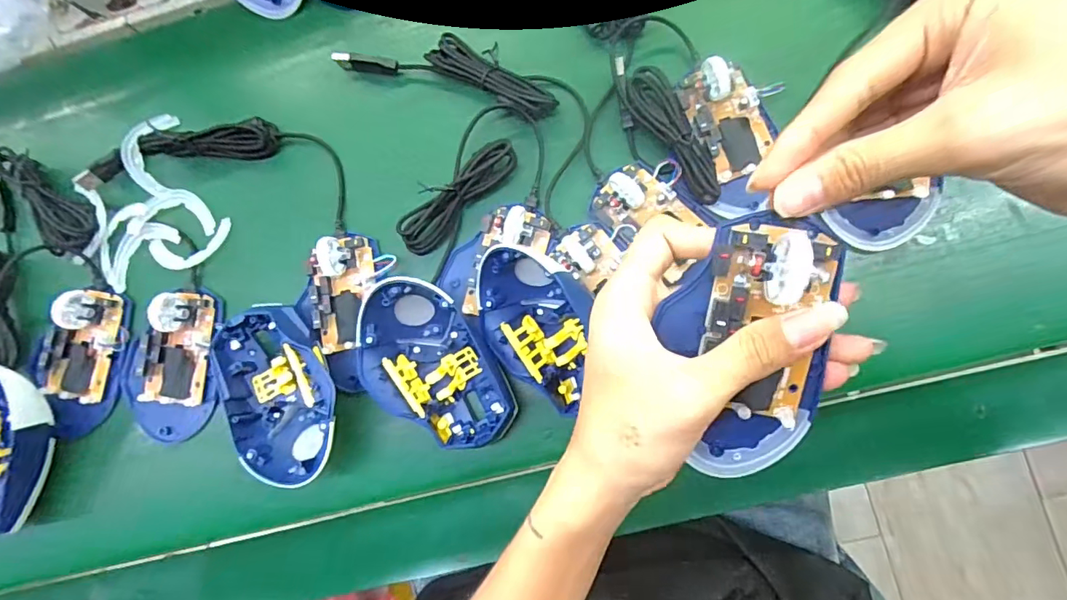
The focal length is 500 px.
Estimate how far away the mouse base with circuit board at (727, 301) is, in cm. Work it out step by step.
Edge pixels: (767, 210), (718, 478)
True size ≈ 11.2 cm
Size in the image = √((767 - 718)² + (478 - 210)²) = 272 px
Distance from the camera = focal length · true size / size in the image = 500 · 11.2 / 272 = 20.6 cm
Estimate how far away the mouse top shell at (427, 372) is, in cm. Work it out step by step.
Edge pixels: (370, 290), (487, 445)
True size ≈ 12.5 cm
Size in the image = √((487 - 370)² + (445 - 290)²) = 194 px
Distance from the camera = focal length · true size / size in the image = 500 · 12.5 / 194 = 32.2 cm
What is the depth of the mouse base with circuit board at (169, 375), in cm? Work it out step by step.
Edge pixels: (178, 289), (169, 443)
True size ≈ 11.0 cm
Size in the image = √((178 - 169)² + (443 - 289)²) = 154 px
Distance from the camera = focal length · true size / size in the image = 500 · 11.0 / 154 = 35.7 cm
